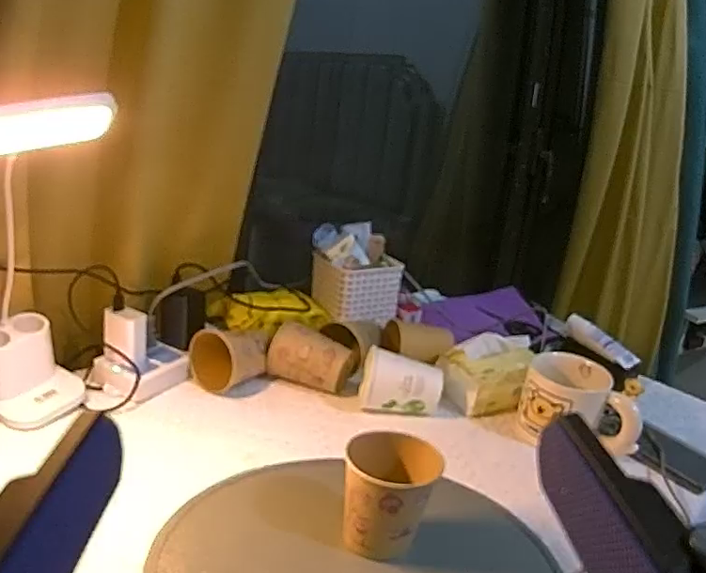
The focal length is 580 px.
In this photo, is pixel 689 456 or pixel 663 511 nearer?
pixel 663 511

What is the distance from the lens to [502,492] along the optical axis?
50.9 centimetres

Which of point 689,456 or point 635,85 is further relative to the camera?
point 635,85

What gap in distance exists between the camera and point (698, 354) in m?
1.482

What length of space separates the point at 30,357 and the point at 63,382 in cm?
4.8

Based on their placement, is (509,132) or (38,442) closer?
(38,442)

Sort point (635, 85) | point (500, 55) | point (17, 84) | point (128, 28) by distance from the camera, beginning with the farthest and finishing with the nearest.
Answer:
point (500, 55)
point (635, 85)
point (128, 28)
point (17, 84)

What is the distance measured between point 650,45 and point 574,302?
0.661m

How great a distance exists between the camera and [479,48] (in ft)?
4.429

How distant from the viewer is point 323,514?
17.66 inches

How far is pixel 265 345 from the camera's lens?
659 millimetres

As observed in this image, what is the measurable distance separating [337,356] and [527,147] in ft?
2.914

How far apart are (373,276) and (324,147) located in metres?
0.362

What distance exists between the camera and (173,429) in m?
0.539

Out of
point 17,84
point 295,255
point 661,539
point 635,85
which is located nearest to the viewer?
point 661,539

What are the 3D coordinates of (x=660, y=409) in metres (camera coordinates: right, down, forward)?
(0.413, 0.166, 0.683)

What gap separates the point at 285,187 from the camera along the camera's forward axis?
0.972 metres

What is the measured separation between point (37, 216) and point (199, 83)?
22.2cm

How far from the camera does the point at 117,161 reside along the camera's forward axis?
0.563m

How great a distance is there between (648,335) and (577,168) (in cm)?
44.3

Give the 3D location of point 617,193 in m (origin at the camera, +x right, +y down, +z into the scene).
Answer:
(0.626, -0.216, 1.250)

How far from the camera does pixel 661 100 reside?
1.203 meters

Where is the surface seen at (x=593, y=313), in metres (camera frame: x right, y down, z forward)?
(0.585, 0.068, 1.316)
